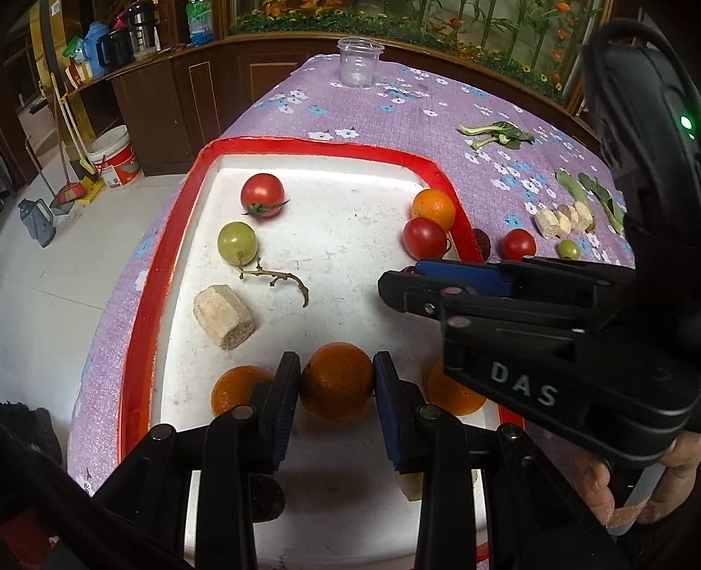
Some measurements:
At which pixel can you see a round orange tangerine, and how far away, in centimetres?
[337, 382], 10.3 cm
